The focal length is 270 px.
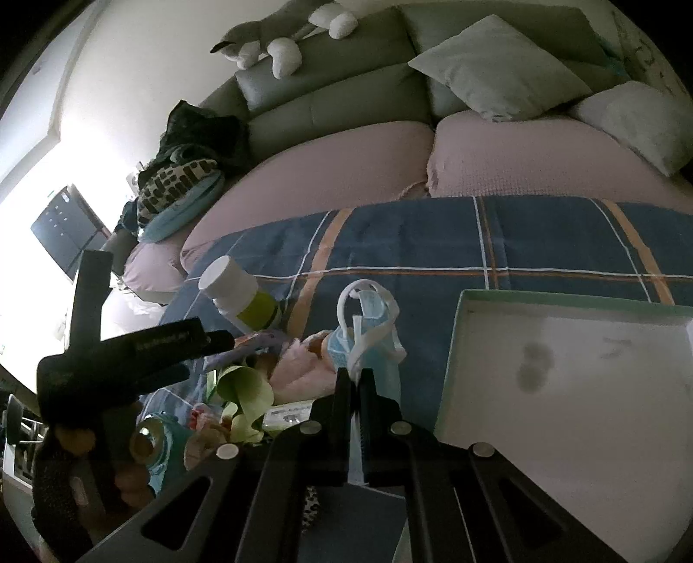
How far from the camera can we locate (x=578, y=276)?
19.5cm

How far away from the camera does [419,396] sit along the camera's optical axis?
0.200 metres

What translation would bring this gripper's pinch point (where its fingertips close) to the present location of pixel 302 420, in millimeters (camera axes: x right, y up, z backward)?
(-32, -37, -29)

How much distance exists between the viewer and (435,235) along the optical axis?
29.9cm

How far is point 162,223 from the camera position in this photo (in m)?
0.774

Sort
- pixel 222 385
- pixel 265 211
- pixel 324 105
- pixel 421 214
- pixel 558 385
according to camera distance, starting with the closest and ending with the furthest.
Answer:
1. pixel 558 385
2. pixel 222 385
3. pixel 421 214
4. pixel 265 211
5. pixel 324 105

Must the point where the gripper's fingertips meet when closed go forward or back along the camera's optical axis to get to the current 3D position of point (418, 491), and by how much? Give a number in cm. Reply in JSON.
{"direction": "back", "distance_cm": 7.6}

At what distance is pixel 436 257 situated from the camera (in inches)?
10.95

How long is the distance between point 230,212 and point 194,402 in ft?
1.779

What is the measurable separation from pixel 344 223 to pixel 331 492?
0.341 m

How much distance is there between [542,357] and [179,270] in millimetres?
996

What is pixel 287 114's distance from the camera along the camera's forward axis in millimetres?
818

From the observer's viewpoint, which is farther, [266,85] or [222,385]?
[266,85]

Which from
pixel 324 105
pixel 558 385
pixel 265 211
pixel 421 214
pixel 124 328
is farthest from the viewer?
pixel 124 328

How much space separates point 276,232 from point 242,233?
115mm

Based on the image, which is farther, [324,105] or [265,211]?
[324,105]

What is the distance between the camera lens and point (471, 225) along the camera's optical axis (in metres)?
0.290

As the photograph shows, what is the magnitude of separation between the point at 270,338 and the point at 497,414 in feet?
0.684

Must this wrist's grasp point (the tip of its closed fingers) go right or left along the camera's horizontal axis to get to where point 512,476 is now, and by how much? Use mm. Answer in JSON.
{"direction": "right", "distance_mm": 44}

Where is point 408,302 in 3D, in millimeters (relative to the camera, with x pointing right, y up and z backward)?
(56, 3, -257)

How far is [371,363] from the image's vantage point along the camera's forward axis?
132mm

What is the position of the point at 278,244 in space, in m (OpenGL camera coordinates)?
(-0.120, 0.102, -0.423)

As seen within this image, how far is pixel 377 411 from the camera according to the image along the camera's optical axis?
0.091m

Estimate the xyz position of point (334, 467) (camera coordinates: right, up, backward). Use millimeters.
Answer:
(-5, -48, -69)

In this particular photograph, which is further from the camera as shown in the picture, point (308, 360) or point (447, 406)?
point (308, 360)

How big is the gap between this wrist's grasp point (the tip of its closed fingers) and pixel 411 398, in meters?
0.095

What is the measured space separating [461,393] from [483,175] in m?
0.374
